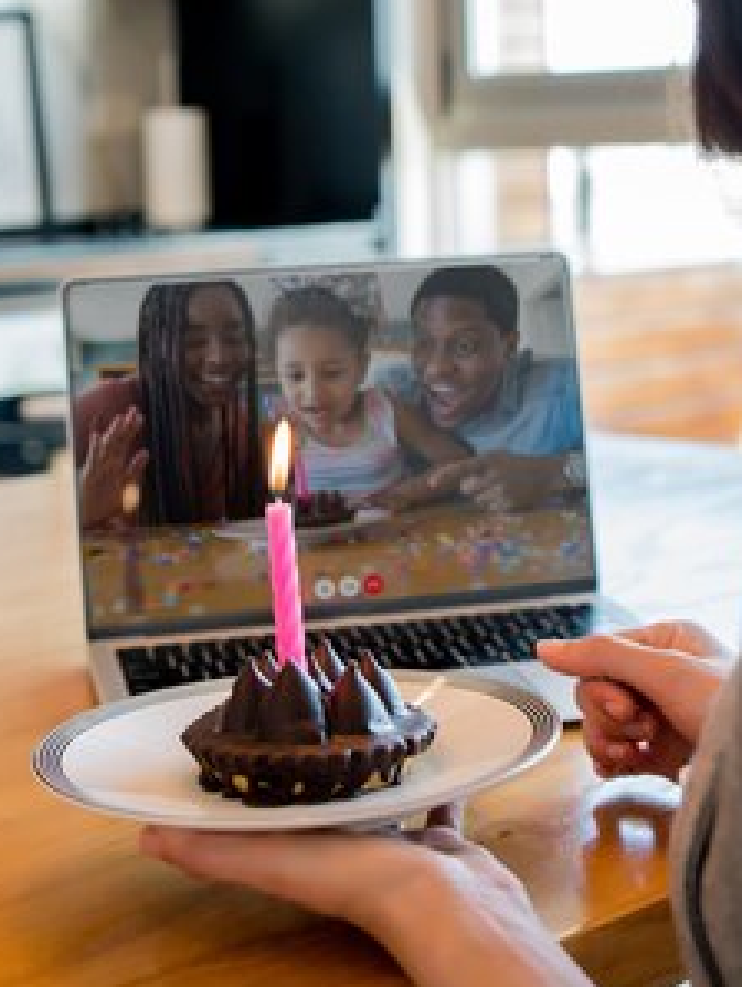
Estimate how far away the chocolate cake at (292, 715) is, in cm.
93.2
